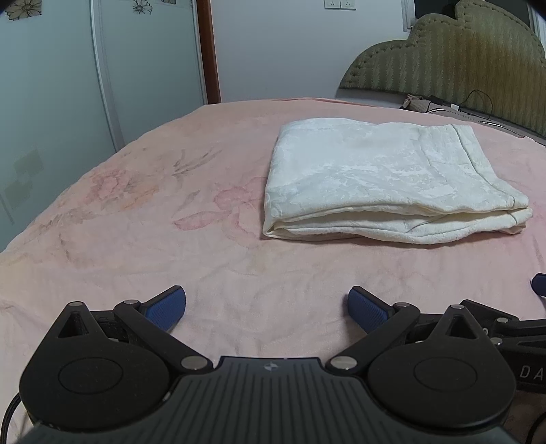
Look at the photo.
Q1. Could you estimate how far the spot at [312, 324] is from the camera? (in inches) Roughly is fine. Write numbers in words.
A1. Five inches

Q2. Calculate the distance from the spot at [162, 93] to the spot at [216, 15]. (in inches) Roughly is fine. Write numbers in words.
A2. Twenty-eight inches

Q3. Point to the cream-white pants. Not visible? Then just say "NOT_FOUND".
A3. [382, 178]

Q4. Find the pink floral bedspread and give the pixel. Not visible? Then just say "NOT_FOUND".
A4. [143, 205]

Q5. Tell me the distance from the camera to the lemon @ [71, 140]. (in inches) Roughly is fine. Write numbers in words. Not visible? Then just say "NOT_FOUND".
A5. NOT_FOUND

